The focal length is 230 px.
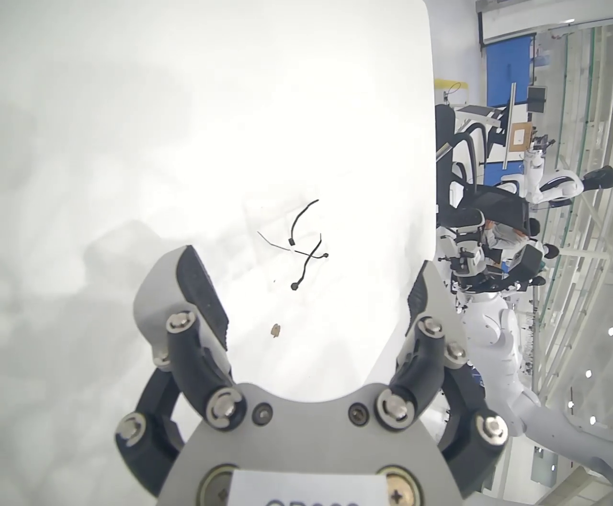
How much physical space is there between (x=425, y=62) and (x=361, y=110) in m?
0.298

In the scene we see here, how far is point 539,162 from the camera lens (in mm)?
1726

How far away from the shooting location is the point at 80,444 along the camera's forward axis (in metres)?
0.110

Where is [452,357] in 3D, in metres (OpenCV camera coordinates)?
(0.050, 0.037, 0.079)

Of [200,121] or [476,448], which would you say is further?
[200,121]

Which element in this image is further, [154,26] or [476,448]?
[154,26]

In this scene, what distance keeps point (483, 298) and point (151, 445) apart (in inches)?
21.93

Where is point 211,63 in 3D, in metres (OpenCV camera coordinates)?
(-0.064, -0.121, 0.139)

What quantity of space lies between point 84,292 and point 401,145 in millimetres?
437

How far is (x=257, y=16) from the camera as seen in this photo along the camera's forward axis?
15.7cm

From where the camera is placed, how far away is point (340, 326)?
30.9 centimetres

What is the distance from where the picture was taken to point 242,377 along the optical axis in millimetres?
192

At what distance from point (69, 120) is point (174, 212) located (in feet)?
0.201

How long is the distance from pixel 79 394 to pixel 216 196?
134 mm

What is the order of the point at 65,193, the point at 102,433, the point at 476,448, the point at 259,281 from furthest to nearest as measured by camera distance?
the point at 259,281, the point at 102,433, the point at 65,193, the point at 476,448

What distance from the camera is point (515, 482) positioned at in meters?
4.097

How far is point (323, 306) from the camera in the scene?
0.273 m

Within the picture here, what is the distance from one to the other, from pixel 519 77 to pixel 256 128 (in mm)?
5637

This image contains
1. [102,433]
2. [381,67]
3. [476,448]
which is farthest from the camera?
[381,67]

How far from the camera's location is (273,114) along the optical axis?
0.597 ft

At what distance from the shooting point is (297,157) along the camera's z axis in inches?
8.22

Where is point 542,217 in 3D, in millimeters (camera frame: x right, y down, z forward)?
(4560, -708, 4249)

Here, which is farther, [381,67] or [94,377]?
[381,67]
